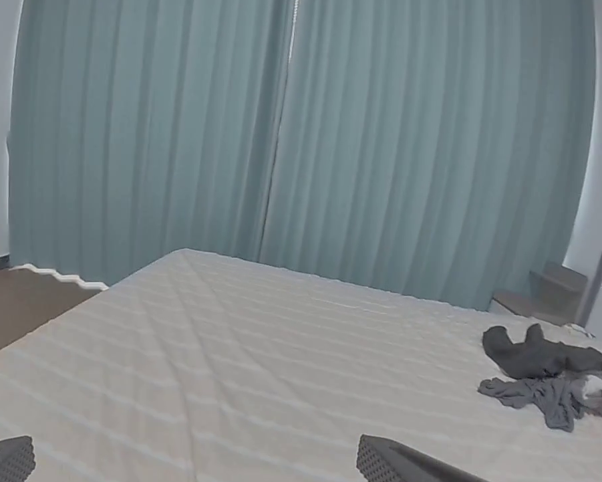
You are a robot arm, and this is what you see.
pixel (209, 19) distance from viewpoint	1.6 metres
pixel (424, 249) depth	1.8 metres
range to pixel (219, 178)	1.7 metres
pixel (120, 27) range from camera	1.5 metres
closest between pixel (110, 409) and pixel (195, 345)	pixel (110, 409)
